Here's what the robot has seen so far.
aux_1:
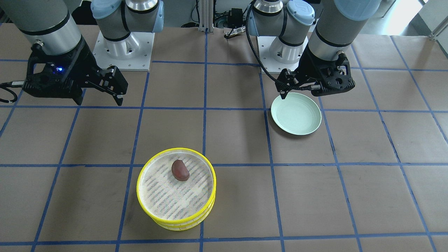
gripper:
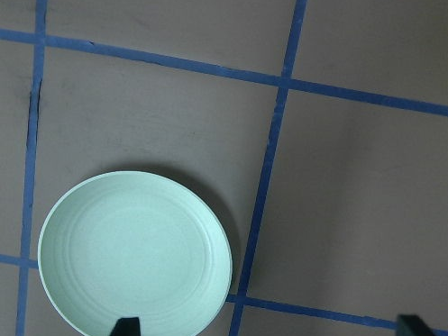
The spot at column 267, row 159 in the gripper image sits 42.4 centimetres from the camera.
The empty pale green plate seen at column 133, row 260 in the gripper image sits 45.1 centimetres from the camera.
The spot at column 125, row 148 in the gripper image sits 42.9 centimetres from the camera.
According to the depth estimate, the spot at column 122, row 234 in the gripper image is 44.5 centimetres from the camera.
